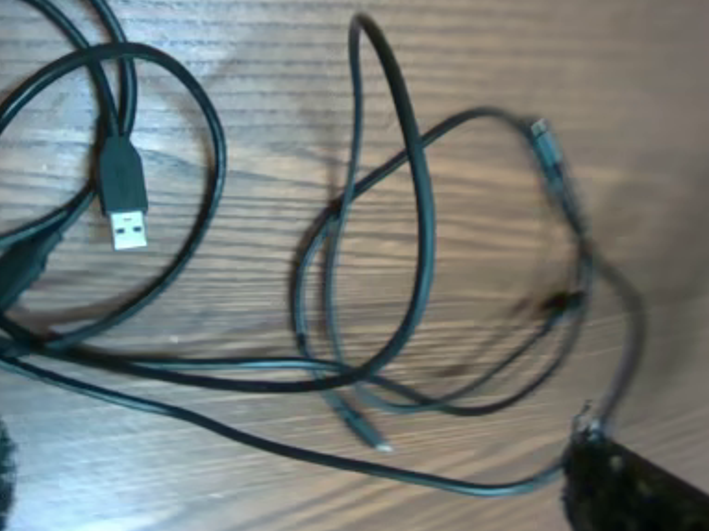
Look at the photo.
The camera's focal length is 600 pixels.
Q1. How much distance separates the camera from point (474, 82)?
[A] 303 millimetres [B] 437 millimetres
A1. A

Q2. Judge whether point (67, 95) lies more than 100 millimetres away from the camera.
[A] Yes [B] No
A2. A

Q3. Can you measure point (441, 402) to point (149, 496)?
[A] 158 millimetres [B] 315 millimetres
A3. A

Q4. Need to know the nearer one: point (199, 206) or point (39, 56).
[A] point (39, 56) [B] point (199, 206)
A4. A

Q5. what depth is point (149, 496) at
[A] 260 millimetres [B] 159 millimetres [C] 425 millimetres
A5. A

